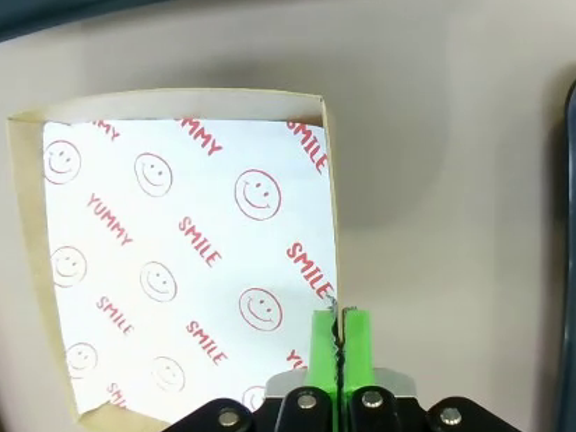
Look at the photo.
Query: closest to cam between the surface at 404,420 and the surface at 101,123?
Result: the surface at 404,420
Query: closest to cam between the surface at 379,193 and the surface at 62,431?
Result: the surface at 379,193
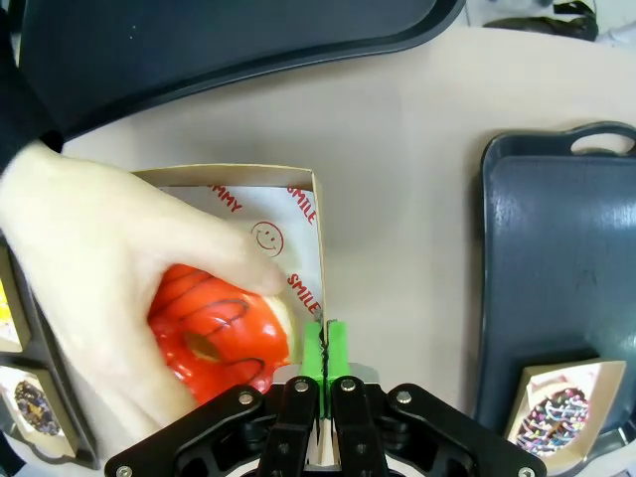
Query: closest to cam between the surface at 465,326 and the surface at 348,445?
Result: the surface at 348,445
Query: closest to cam between the surface at 473,405 and the surface at 174,309?
Result: the surface at 174,309
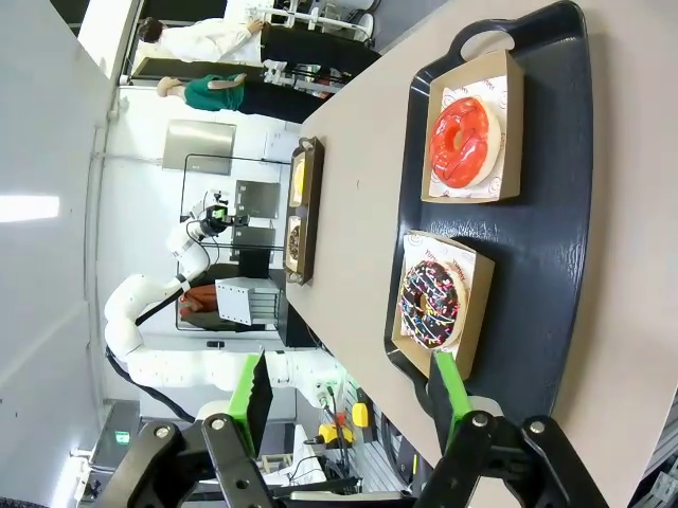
Query: closest to cam between the surface at 56,326 and the surface at 190,57?
Result: the surface at 190,57
Query: closest to cam between the surface at 488,29 and the surface at 260,406?
Result: the surface at 260,406
